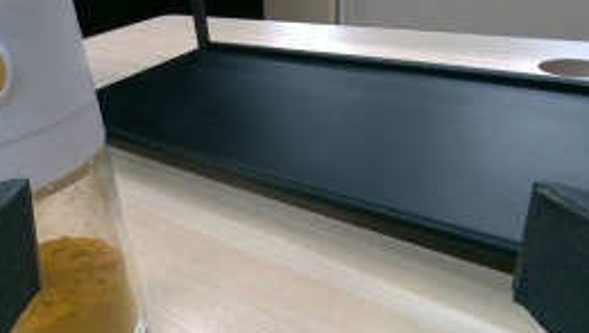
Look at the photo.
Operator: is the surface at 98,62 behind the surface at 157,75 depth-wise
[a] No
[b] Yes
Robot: [b] Yes
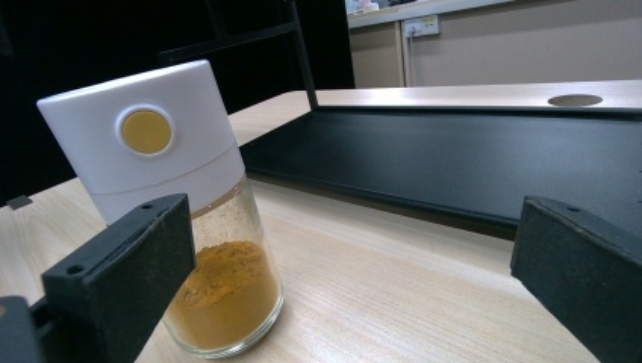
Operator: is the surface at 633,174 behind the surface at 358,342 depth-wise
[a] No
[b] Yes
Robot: [b] Yes
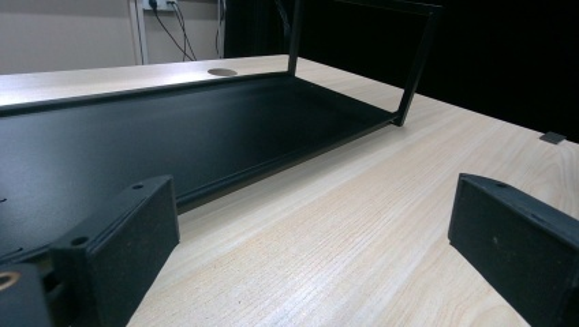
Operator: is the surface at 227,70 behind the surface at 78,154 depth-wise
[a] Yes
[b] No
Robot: [a] Yes
